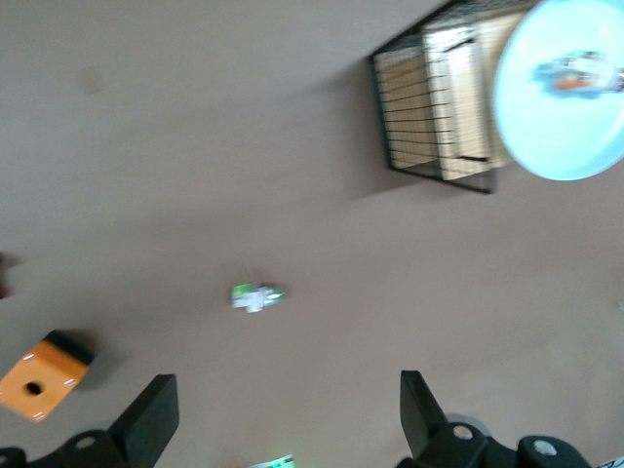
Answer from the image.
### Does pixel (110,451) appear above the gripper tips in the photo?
No.

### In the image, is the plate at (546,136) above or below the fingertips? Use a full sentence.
In the image, the plate at (546,136) is above the fingertips.

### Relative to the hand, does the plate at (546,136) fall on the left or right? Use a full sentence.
With respect to the fingers, the plate at (546,136) is located on the right.

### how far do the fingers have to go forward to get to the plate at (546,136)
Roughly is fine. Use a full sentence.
Along the gripper's pointing direction, the plate at (546,136) lies ahead of the fingertips by 0.24 meters.

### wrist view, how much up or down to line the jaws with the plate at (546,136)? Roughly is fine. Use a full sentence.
Relative to where the jaws point in the wrist view, the plate at (546,136) is 0.15 meters up.

